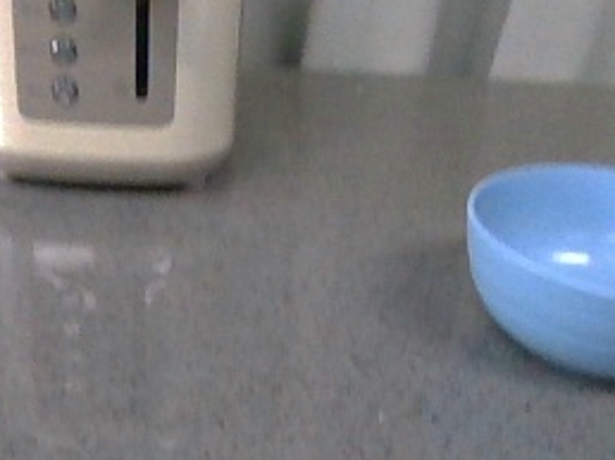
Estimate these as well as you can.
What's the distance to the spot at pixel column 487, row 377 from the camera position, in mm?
407 millimeters.

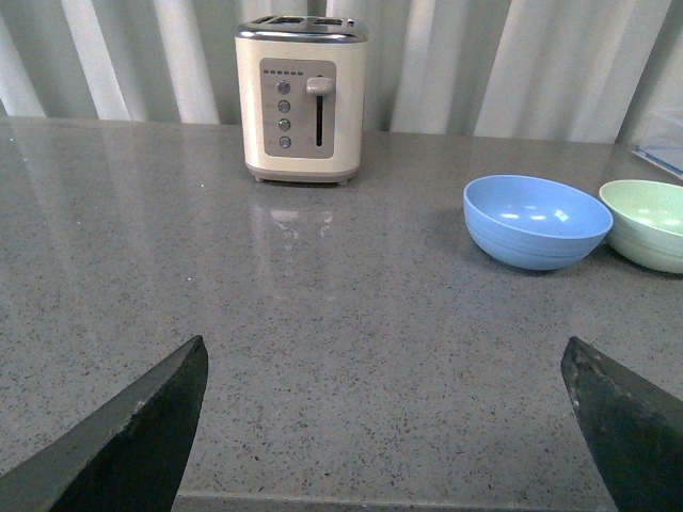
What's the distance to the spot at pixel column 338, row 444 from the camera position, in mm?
239 millimeters.

